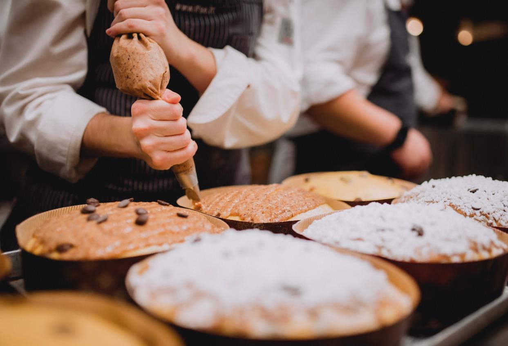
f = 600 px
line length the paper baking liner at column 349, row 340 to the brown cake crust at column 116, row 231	10.0 inches.
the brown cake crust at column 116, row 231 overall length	7.4 inches.
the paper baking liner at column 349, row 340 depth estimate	17.9 inches.
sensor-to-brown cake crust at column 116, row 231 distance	23.0 inches.
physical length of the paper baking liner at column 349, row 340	8.3 inches.
